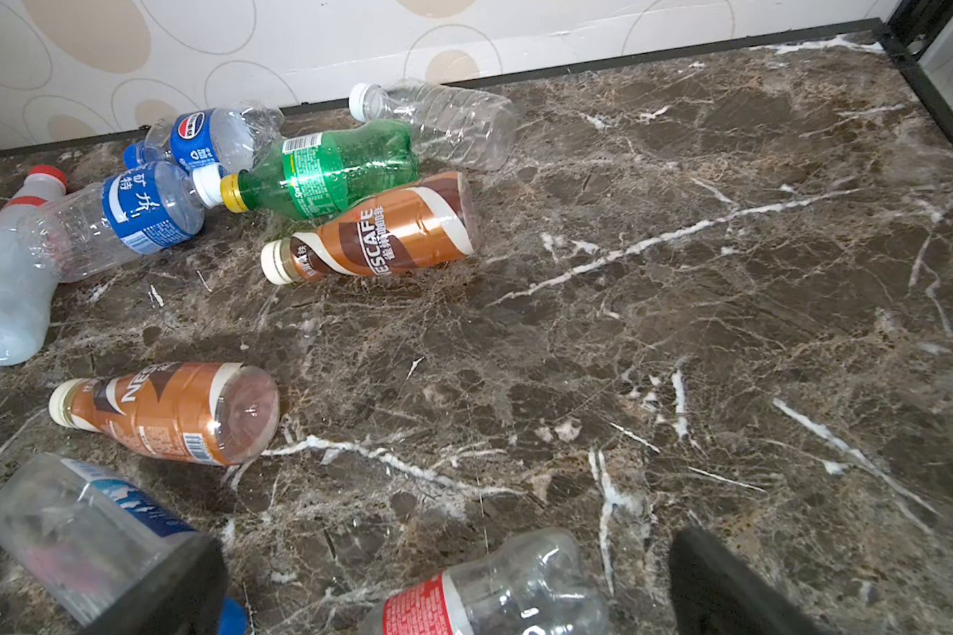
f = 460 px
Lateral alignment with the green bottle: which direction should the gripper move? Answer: left
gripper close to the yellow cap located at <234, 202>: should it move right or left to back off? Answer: right
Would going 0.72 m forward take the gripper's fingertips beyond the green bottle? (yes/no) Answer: yes
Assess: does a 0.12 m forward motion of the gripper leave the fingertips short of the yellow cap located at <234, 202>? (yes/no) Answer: yes
